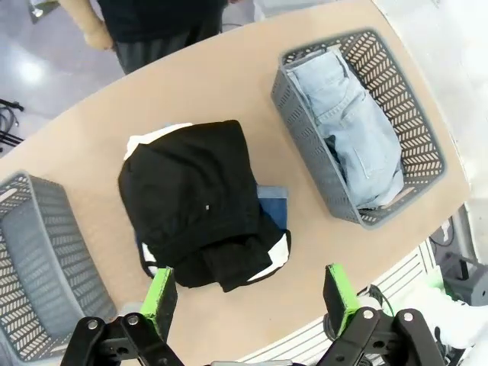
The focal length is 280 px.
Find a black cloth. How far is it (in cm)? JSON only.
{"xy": [188, 191], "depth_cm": 36.6}
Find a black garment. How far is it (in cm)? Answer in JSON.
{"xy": [134, 20], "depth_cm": 52.0}
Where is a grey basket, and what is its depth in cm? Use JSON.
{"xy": [363, 49], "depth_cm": 46.2}
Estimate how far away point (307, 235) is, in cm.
49.3
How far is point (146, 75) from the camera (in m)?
0.49
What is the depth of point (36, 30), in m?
1.32
